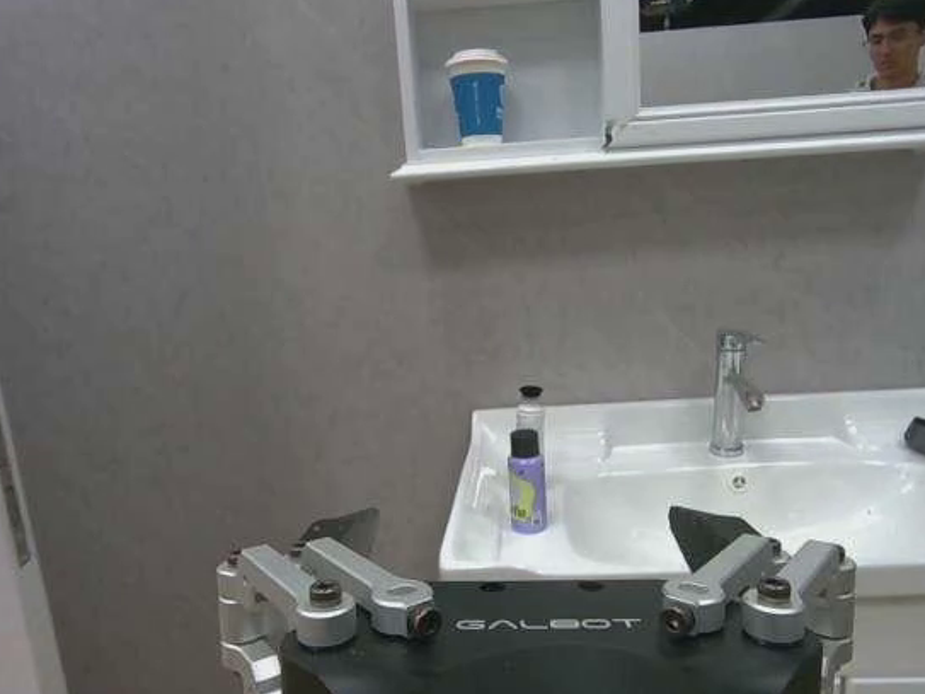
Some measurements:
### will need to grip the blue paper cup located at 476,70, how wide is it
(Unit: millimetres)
69 millimetres

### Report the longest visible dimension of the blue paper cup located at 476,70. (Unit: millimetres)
123 millimetres

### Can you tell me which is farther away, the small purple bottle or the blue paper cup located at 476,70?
the blue paper cup

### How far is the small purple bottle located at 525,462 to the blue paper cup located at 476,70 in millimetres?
541 millimetres

